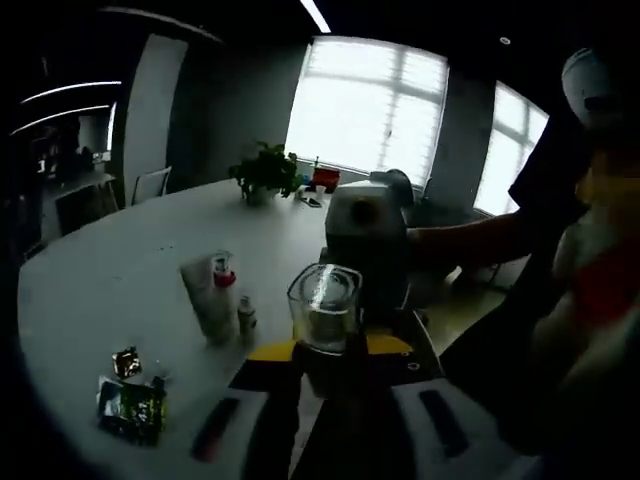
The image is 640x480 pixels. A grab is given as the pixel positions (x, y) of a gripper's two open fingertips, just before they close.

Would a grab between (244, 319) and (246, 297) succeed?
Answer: Yes

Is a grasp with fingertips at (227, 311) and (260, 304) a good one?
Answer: No

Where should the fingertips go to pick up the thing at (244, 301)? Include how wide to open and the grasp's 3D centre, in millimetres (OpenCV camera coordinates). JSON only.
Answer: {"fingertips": [[230, 306], [261, 312]], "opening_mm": 55, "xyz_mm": [-133, 118, 326]}

